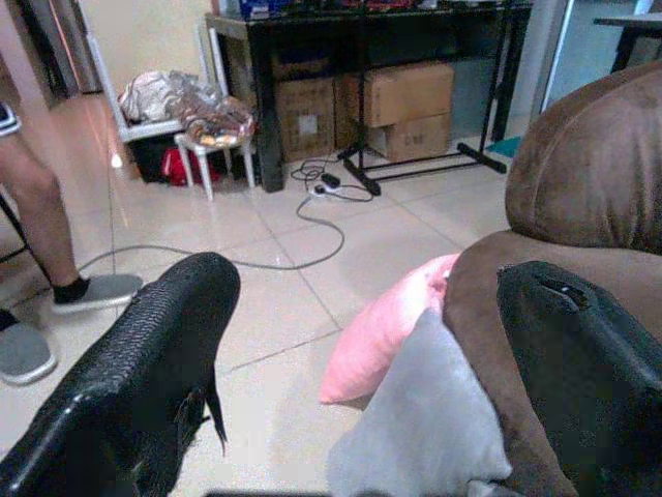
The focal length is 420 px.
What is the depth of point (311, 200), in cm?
186.0
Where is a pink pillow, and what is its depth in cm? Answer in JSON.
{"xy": [368, 344], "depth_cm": 87.2}
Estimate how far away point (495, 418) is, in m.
0.533
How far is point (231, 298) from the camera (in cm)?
10.4
